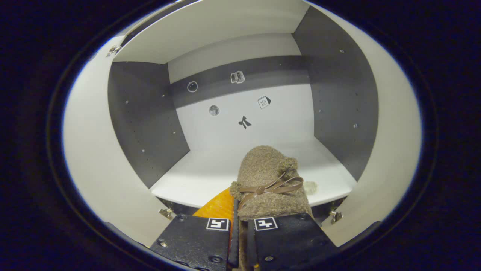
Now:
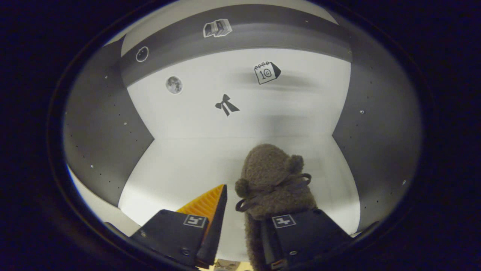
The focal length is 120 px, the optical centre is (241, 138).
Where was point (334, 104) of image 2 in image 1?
[308, 113]
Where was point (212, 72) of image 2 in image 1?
[236, 103]
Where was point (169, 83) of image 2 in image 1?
[211, 109]
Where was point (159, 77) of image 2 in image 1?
[205, 105]
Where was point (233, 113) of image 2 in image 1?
[248, 127]
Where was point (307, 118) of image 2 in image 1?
[293, 125]
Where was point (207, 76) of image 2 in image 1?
[234, 106]
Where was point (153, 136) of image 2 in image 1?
[190, 148]
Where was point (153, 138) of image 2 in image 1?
[189, 149]
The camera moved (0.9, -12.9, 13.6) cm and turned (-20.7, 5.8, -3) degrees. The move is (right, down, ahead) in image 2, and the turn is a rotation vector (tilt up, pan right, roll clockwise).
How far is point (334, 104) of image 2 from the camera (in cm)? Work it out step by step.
Same point in image 1: (308, 113)
Lens distortion: too large to triangulate
Depth by eye ≈ 18.4 cm
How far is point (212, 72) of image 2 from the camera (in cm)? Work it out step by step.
Same point in image 1: (236, 103)
Lens distortion: too large to triangulate
Depth by eye ≈ 17.5 cm
